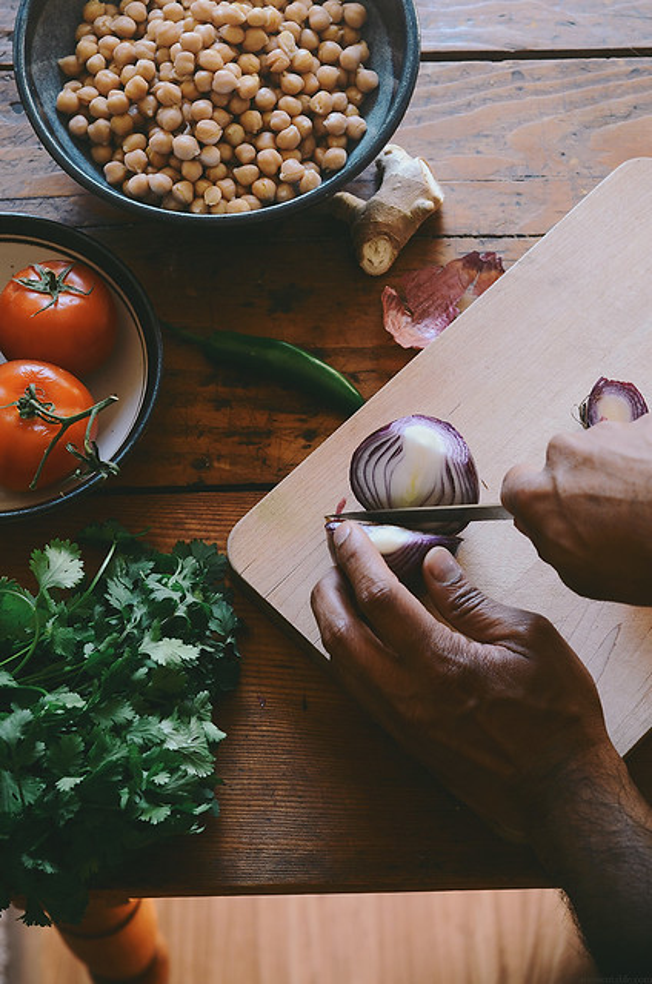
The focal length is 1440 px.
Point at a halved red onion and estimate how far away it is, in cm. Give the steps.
Position in the image: (403, 548)
Edge pixels: (326, 531), (455, 552)
Span in the image = √((455 - 326)² + (552 - 531)²) = 131 px
True span ≈ 6.7 cm
Depth = focal length · true span / span in the image = 1440 · 6.7 / 131 = 73.6 cm
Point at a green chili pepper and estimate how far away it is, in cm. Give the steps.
Position in the image: (277, 363)
Edge pixels: (165, 323), (363, 400)
Span in the image = √((363 - 165)² + (400 - 323)²) = 212 px
True span ≈ 12.0 cm
Depth = focal length · true span / span in the image = 1440 · 12.0 / 212 = 81.5 cm
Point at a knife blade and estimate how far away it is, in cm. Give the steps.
Position in the image: (426, 515)
Edge pixels: (325, 517), (509, 512)
Span in the image = √((509 - 325)² + (517 - 512)²) = 184 px
True span ≈ 9.4 cm
Depth = focal length · true span / span in the image = 1440 · 9.4 / 184 = 73.6 cm
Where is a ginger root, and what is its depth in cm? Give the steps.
Position in the image: (389, 208)
Edge pixels: (359, 262), (420, 157)
Span in the image = √((420 - 359)² + (262 - 157)²) = 121 px
True span ≈ 7.0 cm
Depth = focal length · true span / span in the image = 1440 · 7.0 / 121 = 83.3 cm
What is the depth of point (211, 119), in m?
0.793
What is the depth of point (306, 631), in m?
0.754
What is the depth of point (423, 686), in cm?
70.8
